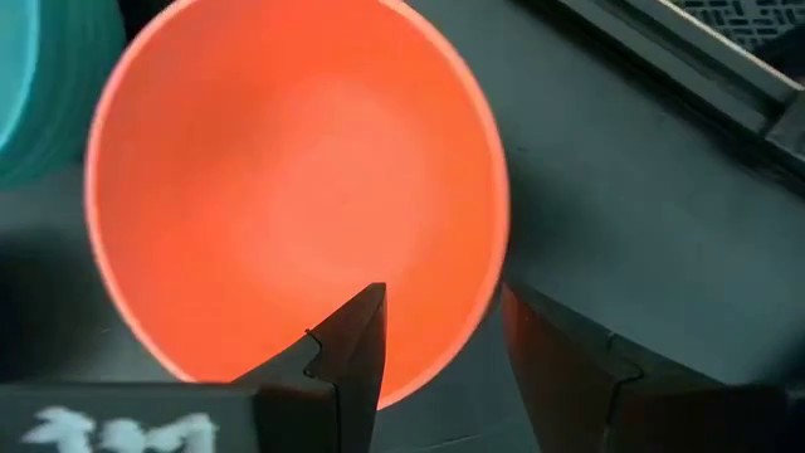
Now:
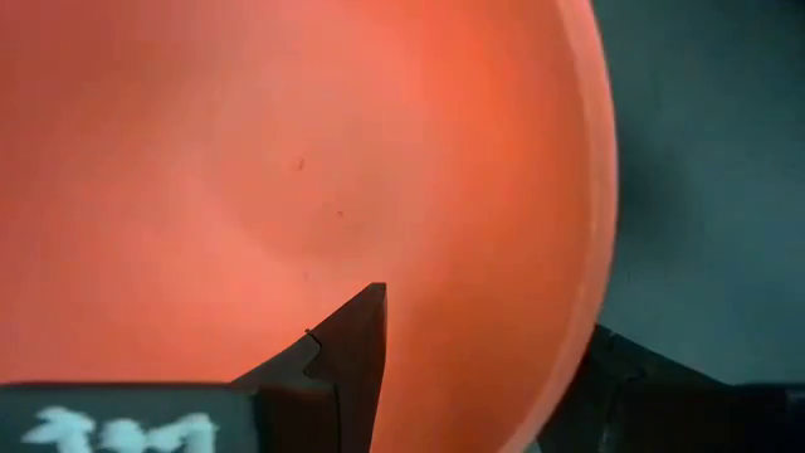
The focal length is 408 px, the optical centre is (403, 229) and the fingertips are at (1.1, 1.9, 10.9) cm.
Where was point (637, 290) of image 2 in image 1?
[571, 294]
